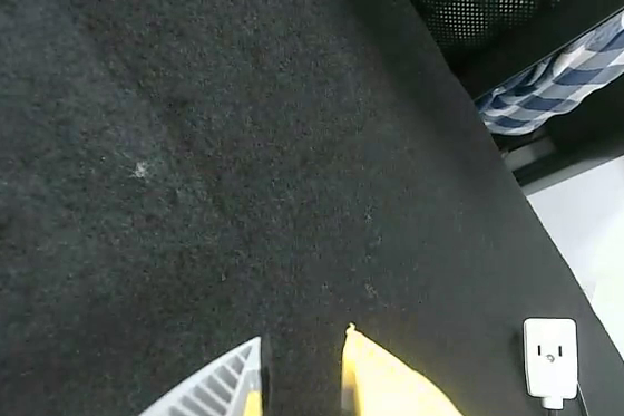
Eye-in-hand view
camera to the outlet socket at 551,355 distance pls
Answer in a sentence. The outlet socket at 551,355 is at a depth of 31.2 centimeters.
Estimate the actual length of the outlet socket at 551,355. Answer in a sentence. Based on the photo, the length of the outlet socket at 551,355 is estimated at 5.6 centimeters.
